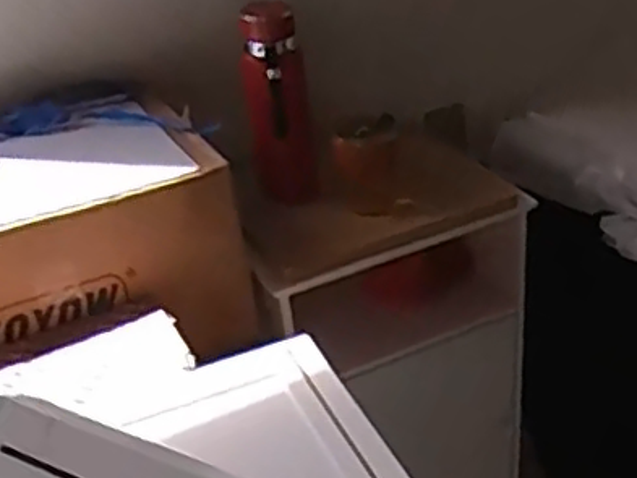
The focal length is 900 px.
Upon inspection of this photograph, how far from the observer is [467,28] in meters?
1.598

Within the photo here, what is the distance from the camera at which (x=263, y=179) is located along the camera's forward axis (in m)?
1.281

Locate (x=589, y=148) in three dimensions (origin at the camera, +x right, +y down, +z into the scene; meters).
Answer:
(0.421, -0.135, 1.389)

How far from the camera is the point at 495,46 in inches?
63.67

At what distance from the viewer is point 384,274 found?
4.960ft

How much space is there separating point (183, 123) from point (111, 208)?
235 millimetres

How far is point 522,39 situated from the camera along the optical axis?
1624 millimetres

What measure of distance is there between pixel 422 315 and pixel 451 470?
0.271 meters

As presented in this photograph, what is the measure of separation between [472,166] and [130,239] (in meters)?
0.486

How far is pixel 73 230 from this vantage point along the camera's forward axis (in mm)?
1002

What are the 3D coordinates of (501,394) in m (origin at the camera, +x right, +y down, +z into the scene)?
(0.306, 0.260, 1.456)

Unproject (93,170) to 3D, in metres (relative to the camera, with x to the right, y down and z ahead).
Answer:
(-0.257, -0.072, 1.120)

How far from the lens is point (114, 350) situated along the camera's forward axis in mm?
968

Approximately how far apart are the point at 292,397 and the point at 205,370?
101 millimetres

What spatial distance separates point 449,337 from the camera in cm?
141.3

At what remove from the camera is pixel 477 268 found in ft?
4.960
